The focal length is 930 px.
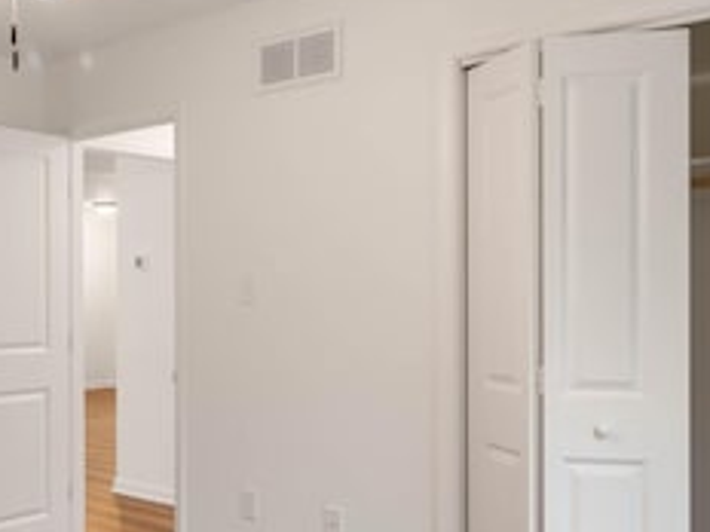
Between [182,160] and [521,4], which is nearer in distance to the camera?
[521,4]

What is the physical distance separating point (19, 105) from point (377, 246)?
2.26m

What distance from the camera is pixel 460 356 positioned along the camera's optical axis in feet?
11.2

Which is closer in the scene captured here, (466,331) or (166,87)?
(466,331)

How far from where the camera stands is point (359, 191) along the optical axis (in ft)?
11.9

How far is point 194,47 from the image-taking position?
13.4 ft

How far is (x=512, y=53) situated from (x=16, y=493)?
118 inches

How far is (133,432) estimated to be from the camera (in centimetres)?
613

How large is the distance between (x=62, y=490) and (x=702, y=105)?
10.8 ft

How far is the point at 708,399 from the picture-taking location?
12.3 ft

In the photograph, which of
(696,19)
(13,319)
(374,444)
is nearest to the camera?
(696,19)

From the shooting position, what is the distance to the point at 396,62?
3.54 meters

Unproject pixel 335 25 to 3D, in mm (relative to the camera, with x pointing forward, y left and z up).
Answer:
(3673, 98, 931)

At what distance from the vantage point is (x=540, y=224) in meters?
3.12

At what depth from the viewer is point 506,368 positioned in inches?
127

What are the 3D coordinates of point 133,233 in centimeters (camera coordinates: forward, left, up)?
(633, 156, 23)

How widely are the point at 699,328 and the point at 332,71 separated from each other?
1627 millimetres

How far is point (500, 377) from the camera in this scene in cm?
326

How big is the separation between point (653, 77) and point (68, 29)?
2477mm

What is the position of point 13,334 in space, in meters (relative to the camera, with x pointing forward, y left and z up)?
(4.31, 1.67, -0.34)

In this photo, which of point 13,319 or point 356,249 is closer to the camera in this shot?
point 356,249

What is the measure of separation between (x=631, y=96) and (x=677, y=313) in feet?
2.19

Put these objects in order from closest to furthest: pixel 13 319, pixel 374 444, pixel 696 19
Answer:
pixel 696 19 < pixel 374 444 < pixel 13 319
